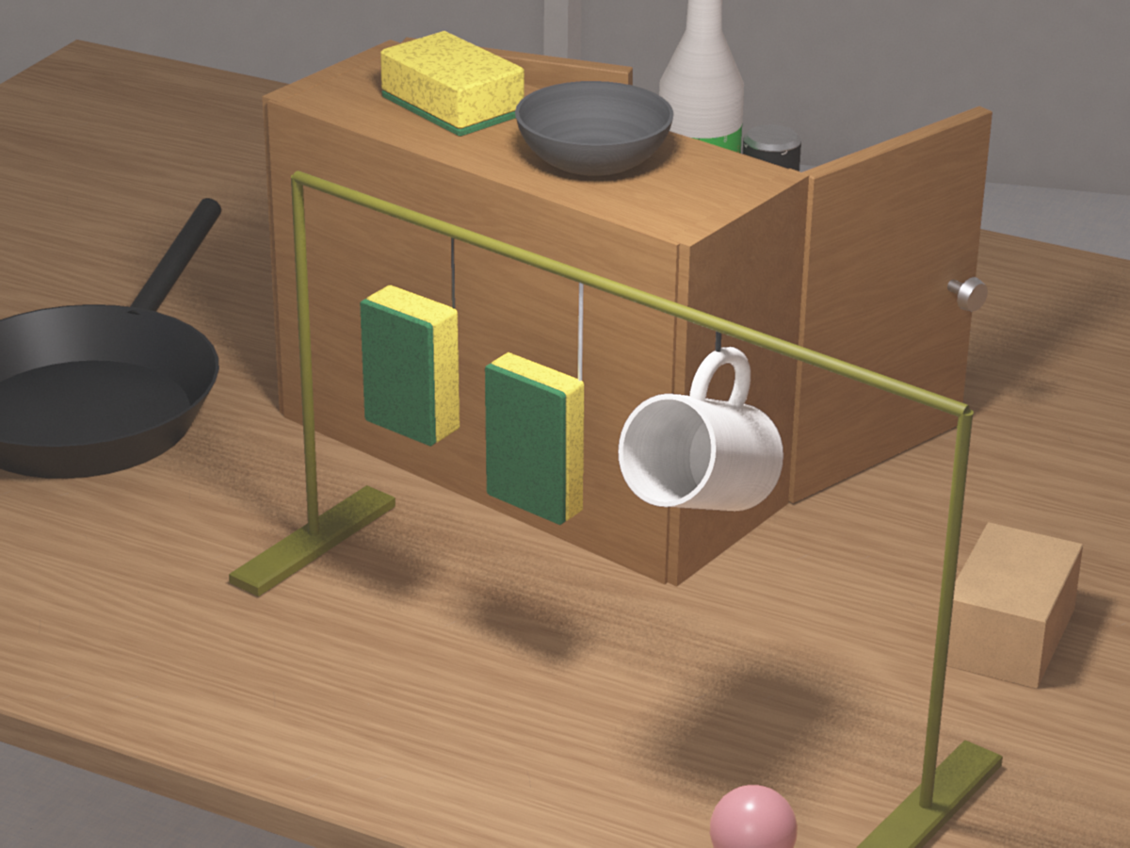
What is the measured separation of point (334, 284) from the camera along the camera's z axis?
6.741ft

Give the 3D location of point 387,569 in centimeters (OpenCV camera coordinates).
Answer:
(-13.6, 11.1, 196.9)

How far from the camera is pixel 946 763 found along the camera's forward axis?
1751mm

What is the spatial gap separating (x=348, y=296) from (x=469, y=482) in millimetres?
177

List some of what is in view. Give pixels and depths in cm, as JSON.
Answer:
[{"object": "sponge", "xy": [410, 365], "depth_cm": 179.8}, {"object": "bowl", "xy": [593, 125], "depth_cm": 195.6}]

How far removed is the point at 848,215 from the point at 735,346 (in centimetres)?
14.2

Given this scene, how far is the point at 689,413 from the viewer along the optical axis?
170.8cm

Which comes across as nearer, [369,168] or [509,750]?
[509,750]

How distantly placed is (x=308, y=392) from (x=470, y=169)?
20.6 cm

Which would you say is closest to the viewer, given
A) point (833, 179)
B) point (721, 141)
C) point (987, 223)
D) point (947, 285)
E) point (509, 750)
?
point (509, 750)

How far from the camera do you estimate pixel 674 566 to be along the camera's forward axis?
1.945 m

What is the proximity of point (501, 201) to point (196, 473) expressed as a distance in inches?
14.76

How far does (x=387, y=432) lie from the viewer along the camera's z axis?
2.087m

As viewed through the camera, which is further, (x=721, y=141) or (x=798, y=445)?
(x=721, y=141)

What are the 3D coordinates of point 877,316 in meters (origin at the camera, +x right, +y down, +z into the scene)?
(0.246, -0.085, 2.024)

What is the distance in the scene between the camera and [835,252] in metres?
1.958

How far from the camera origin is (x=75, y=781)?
2.929 meters

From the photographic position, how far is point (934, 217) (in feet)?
6.630
